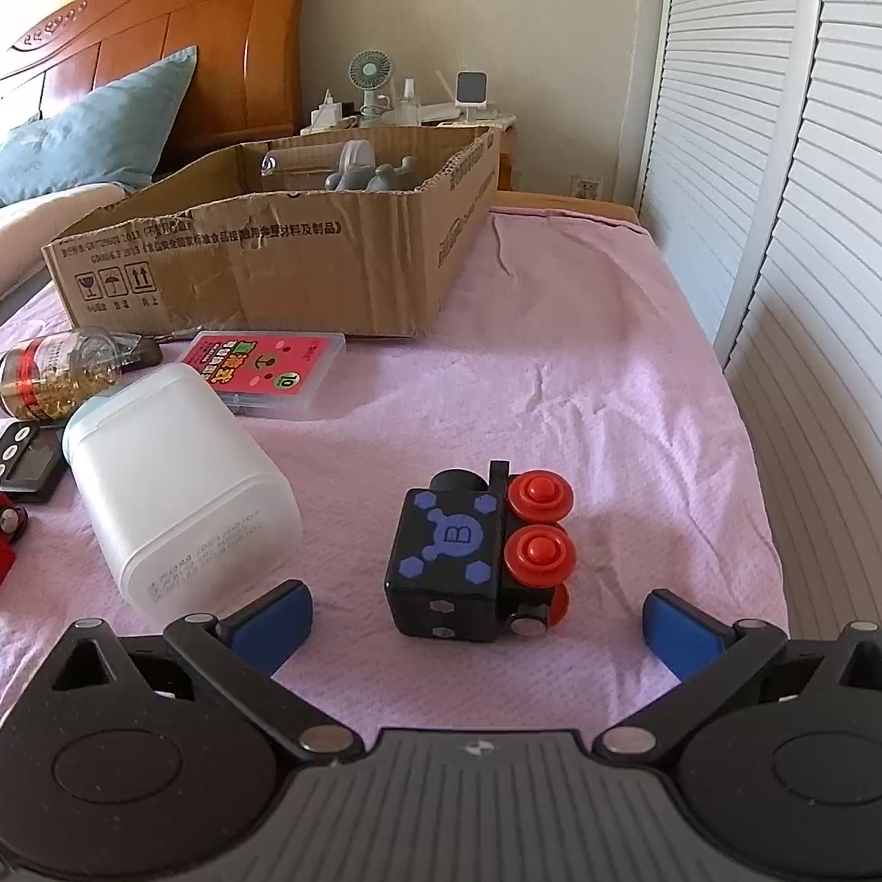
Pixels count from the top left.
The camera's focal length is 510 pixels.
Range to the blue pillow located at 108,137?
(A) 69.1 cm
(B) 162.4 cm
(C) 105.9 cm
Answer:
A
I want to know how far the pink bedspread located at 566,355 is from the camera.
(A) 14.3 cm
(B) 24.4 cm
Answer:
B
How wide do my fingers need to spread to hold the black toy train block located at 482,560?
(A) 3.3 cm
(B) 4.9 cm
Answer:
B
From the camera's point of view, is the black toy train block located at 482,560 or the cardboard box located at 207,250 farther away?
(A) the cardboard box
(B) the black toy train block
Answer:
A
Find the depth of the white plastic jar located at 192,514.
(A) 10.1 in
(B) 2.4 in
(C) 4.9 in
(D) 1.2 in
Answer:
C
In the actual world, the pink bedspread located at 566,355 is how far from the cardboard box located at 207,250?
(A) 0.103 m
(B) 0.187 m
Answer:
B
